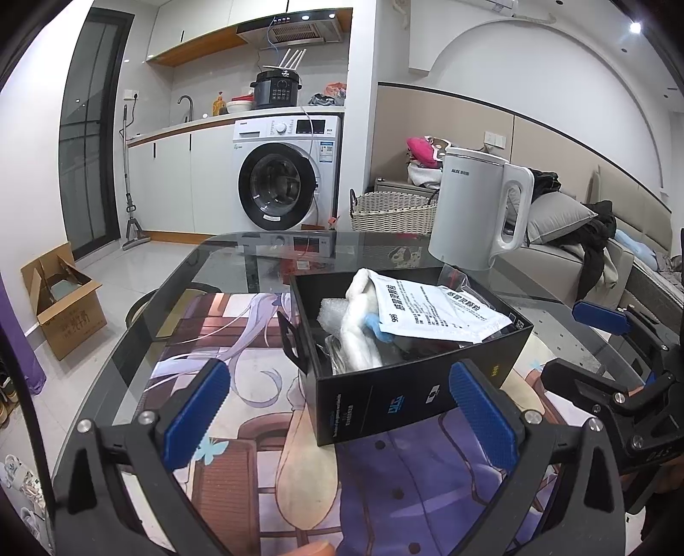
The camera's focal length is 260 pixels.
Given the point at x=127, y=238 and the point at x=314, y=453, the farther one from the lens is the point at x=127, y=238.
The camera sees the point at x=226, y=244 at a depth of five hundred eight millimetres.
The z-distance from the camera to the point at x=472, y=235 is four hundred forty-two millimetres.
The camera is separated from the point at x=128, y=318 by four hundred seventy-four millimetres.
